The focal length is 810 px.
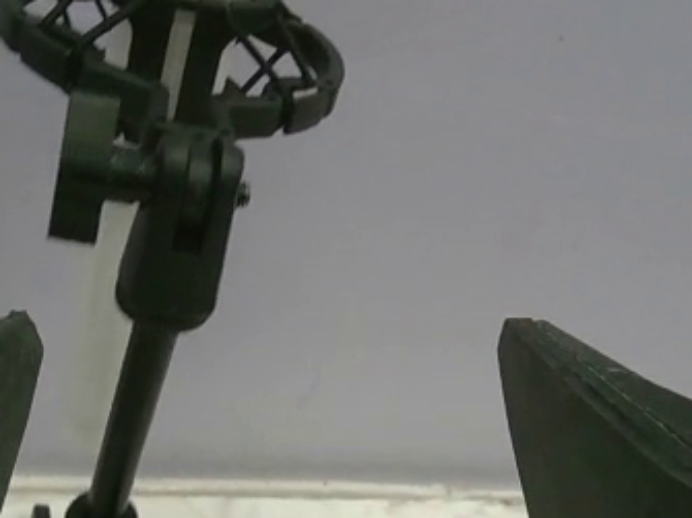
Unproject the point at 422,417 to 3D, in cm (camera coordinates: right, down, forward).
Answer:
(4.2, 8.8, 45.3)

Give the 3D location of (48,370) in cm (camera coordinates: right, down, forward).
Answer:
(-13.5, 5.1, 36.1)

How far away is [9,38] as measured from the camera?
188mm

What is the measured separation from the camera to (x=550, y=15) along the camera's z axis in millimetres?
324

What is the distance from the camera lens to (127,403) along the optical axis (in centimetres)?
18.2

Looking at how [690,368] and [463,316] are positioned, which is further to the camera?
[690,368]

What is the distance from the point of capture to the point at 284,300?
0.375 metres

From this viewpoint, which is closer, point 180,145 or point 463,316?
point 180,145

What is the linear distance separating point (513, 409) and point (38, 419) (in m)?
0.292

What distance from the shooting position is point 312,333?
1.289ft

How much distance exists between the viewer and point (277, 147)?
0.326 meters

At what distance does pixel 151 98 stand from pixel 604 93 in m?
0.239

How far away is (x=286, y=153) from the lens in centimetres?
32.8

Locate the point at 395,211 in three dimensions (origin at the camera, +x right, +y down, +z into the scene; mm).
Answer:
(22, -21, 362)

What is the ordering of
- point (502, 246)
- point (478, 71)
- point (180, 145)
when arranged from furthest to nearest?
point (502, 246) → point (478, 71) → point (180, 145)

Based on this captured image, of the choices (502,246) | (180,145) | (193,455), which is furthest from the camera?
(193,455)

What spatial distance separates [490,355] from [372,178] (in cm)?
14.0

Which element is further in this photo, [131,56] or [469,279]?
[469,279]

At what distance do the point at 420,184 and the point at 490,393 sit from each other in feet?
0.506

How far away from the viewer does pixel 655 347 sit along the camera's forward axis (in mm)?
472

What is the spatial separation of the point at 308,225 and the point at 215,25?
6.36 inches

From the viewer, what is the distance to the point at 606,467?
0.346ft

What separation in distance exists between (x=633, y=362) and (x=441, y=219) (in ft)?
0.577
